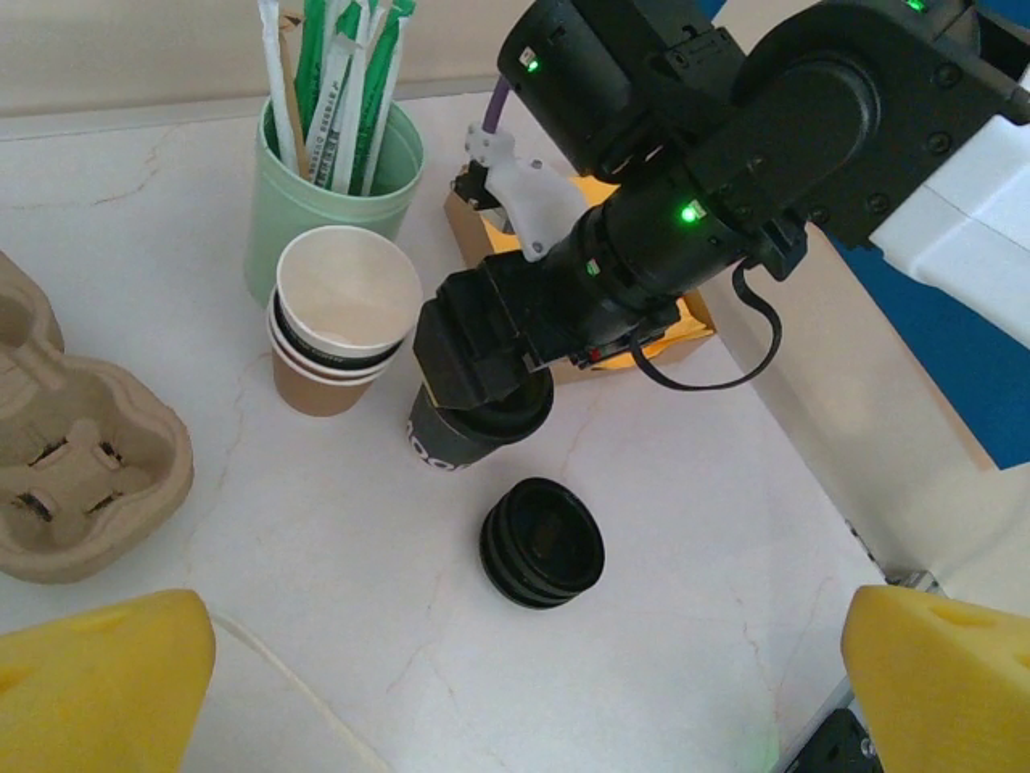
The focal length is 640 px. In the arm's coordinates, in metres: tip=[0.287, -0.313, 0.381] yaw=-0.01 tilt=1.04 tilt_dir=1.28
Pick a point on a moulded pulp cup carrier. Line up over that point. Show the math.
Moulded pulp cup carrier: pixel (73, 467)
Spot straight below the gripper: (276, 722)
Gap right in the picture ≈ -0.138 m
Gap up in the picture ≈ 0.127 m
Picture right, in the arm's axes = (cos(yaw), sin(yaw)) = (cos(-0.01), sin(-0.01)) = (1.000, -0.010)
Picture up, in the arm's axes = (-sin(yaw), cos(yaw)) = (0.010, 1.000)
Move = gap right × picture right + gap up × picture up = -0.138 × (1.000, -0.010) + 0.127 × (0.010, 1.000) = (-0.137, 0.128) m
Goal = tip + move = (0.287, -0.313) + (-0.137, 0.128) = (0.150, -0.185) m
Distance to move = √((-0.137)² + 0.128²) = 0.187 m
Lined up to begin with (within 0.02 m)? 0.187 ≥ 0.02, so no
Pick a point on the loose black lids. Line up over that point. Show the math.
Loose black lids: pixel (543, 540)
Spot straight below the gripper: (276, 722)
Gap right in the picture ≈ 0.165 m
Gap up in the picture ≈ 0.121 m
Picture right, in the arm's axes = (cos(yaw), sin(yaw)) = (cos(-0.01), sin(-0.01)) = (1.000, -0.010)
Picture up, in the arm's axes = (-sin(yaw), cos(yaw)) = (0.010, 1.000)
Move = gap right × picture right + gap up × picture up = 0.165 × (1.000, -0.010) + 0.121 × (0.010, 1.000) = (0.166, 0.119) m
Goal = tip + move = (0.287, -0.313) + (0.166, 0.119) = (0.453, -0.194) m
Distance to move = √(0.166² + 0.119²) = 0.204 m
Lined up to begin with (within 0.02 m)? 0.204 ≥ 0.02, so no
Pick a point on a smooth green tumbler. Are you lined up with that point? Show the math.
Smooth green tumbler: pixel (300, 213)
Spot straight below the gripper: (276, 722)
Gap right in the picture ≈ -0.048 m, after correcting for the viewing angle (in raw pixels, the point is right of the landing spot)
Gap up in the picture ≈ 0.274 m
Picture right, in the arm's axes = (cos(yaw), sin(yaw)) = (cos(-0.01), sin(-0.01)) = (1.000, -0.010)
Picture up, in the arm's axes = (-sin(yaw), cos(yaw)) = (0.010, 1.000)
Move = gap right × picture right + gap up × picture up = -0.048 × (1.000, -0.010) + 0.274 × (0.010, 1.000) = (-0.045, 0.274) m
Goal = tip + move = (0.287, -0.313) + (-0.045, 0.274) = (0.242, -0.039) m
Distance to move = √((-0.045)² + 0.274²) = 0.278 m
Lined up (within 0.02 m)? 0.278 ≥ 0.02, so no
